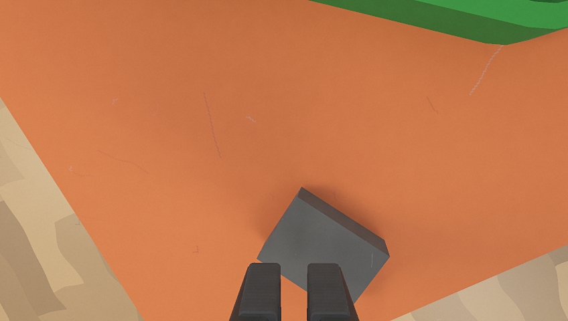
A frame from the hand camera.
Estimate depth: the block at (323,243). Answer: I'd estimate 15.3 cm.
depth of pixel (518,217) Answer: It's about 15.8 cm away.
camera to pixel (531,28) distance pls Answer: Depth: 11.7 cm.
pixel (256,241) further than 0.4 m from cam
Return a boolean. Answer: False
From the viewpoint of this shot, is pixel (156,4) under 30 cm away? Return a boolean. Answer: True
